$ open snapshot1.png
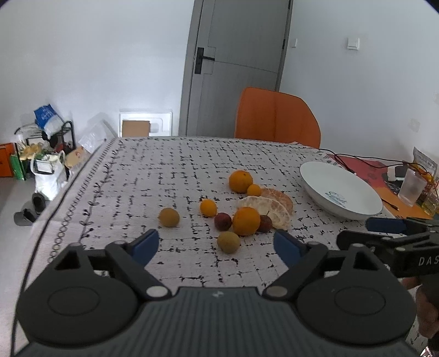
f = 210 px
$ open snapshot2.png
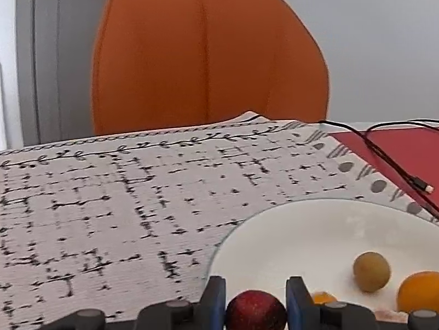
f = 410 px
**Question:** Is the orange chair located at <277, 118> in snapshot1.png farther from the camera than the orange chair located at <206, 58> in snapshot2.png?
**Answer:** Yes

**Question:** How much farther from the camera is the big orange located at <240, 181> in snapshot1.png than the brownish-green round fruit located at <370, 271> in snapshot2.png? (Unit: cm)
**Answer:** 8.5 centimetres

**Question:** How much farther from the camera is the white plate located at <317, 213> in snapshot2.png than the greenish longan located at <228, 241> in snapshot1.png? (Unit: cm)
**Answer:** 5.5 centimetres

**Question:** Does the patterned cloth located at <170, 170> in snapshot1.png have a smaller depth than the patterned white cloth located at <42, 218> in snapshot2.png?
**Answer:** No

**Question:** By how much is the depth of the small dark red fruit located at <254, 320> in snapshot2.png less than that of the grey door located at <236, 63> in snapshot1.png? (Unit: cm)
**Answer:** 141.1 centimetres

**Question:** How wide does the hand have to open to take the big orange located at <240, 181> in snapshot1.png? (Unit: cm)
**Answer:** Roughly 4.3 centimetres

